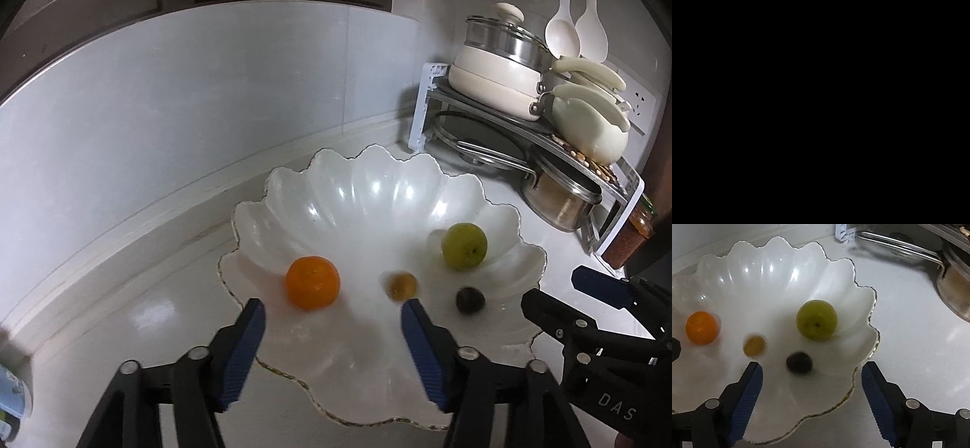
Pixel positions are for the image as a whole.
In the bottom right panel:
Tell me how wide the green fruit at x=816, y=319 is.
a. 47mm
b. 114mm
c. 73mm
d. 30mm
a
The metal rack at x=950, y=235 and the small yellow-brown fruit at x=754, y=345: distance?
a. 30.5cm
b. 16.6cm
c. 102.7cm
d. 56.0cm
a
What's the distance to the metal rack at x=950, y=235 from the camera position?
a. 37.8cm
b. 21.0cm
b
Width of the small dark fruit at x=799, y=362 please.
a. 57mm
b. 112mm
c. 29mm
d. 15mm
c
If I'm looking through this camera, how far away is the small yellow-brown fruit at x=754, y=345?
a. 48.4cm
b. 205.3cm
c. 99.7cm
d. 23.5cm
d
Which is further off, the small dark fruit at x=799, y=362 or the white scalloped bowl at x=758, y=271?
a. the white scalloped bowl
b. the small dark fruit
a
